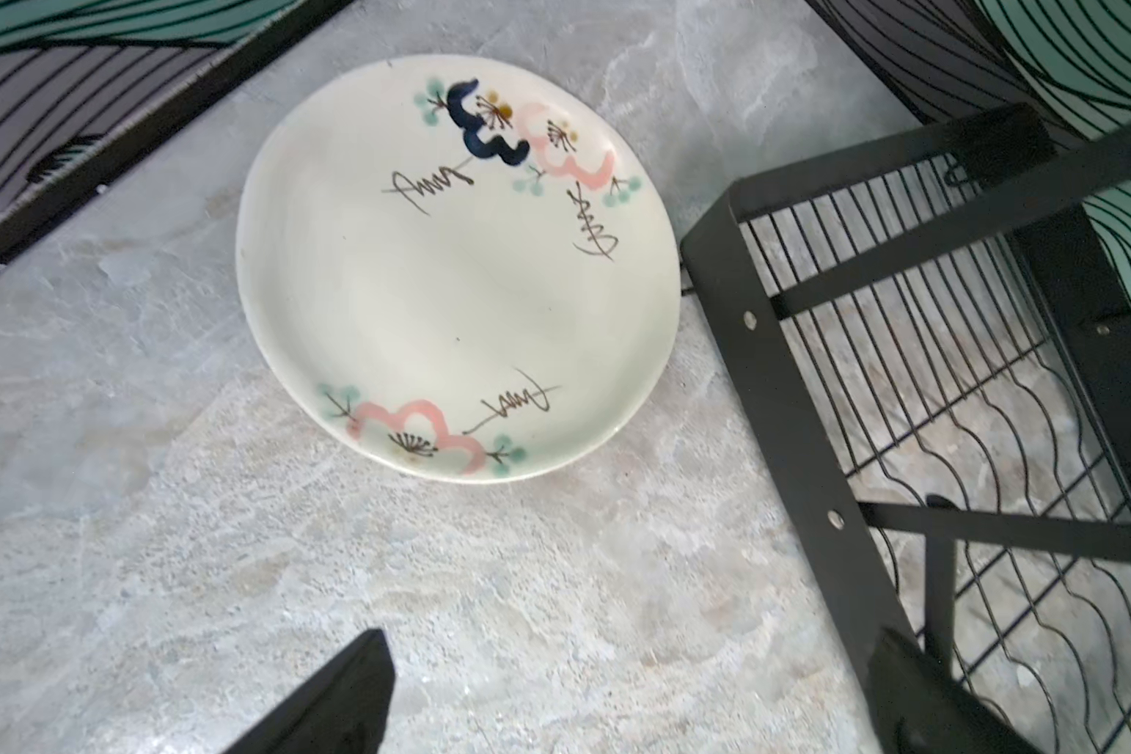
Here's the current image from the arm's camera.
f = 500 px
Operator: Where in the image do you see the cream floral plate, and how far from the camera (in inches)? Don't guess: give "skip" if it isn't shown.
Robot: column 460, row 273, 10 in
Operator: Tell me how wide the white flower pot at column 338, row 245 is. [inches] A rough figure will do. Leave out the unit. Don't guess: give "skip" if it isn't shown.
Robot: skip
